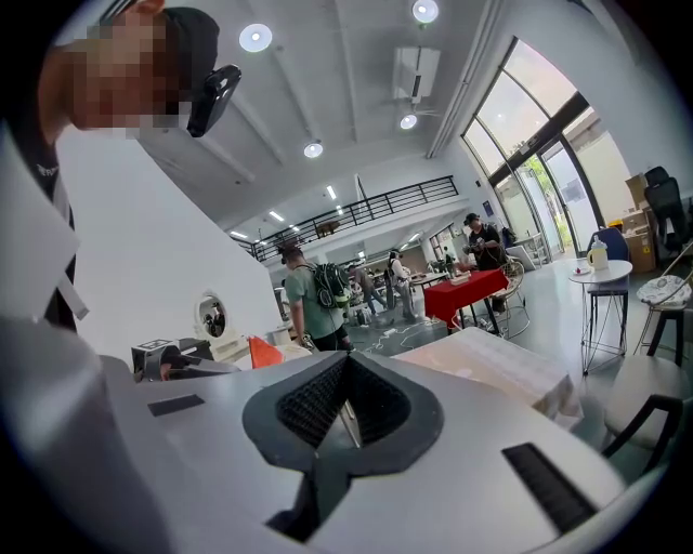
[request] quick q: the point at (282, 148) under 11 m from the cam? (Y/N)
[reply] Y
[request] How far is it from the point at (302, 180) over to the point at (466, 229)?
[reply] 5.91 m
[request] I'd like the distance from the camera to the point at (417, 321).
[reply] 2.97 m
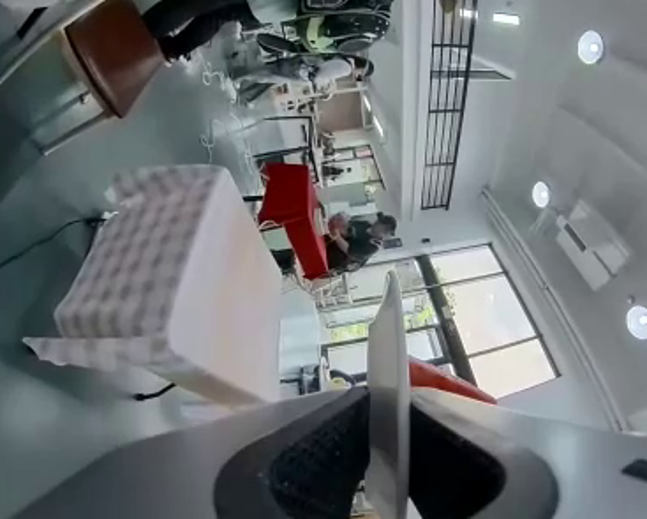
[request] quick q: the point at (556, 318) under 3 m from the cam? (Y/N)
[reply] N
[request] How far is it from the point at (556, 318) over to the point at (607, 166)?
[reply] 2.98 m
[request] I'd like the distance from the camera to the point at (305, 343).
[reply] 4.08 m
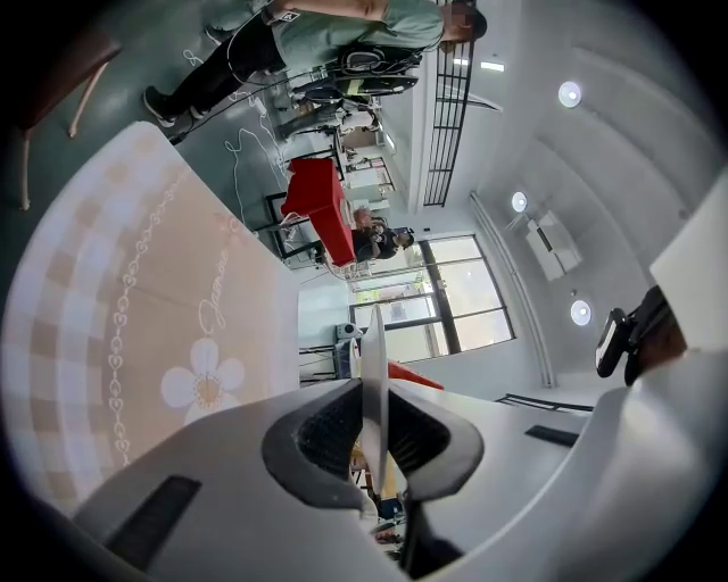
[request] quick q: the point at (479, 250) under 8 m from the cam? (Y/N)
[reply] Y
[request] How far is it from the point at (259, 200) over to the point at (287, 183)?
[reply] 0.79 m
[request] I'd like the distance from the camera to the point at (287, 183).
[reply] 1.90 m
